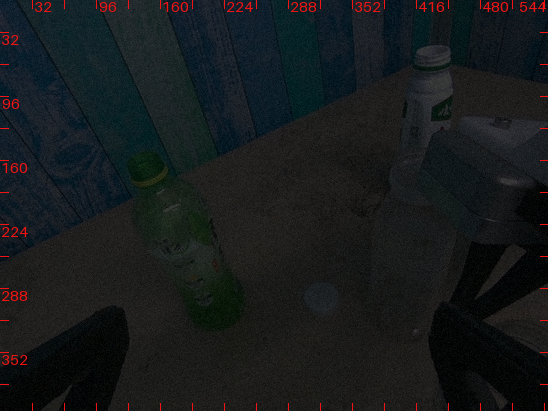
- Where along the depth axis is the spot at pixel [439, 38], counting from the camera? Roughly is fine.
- 0.85 meters
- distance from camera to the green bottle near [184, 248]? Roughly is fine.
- 0.29 meters
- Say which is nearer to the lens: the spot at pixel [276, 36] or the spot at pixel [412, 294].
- The spot at pixel [412, 294]
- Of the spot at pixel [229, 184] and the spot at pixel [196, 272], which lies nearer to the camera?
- The spot at pixel [196, 272]
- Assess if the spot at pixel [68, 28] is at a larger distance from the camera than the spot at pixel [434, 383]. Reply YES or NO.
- YES
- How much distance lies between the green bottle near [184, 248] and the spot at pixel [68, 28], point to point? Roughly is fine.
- 0.42 meters
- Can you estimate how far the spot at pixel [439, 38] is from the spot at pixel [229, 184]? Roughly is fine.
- 0.69 meters
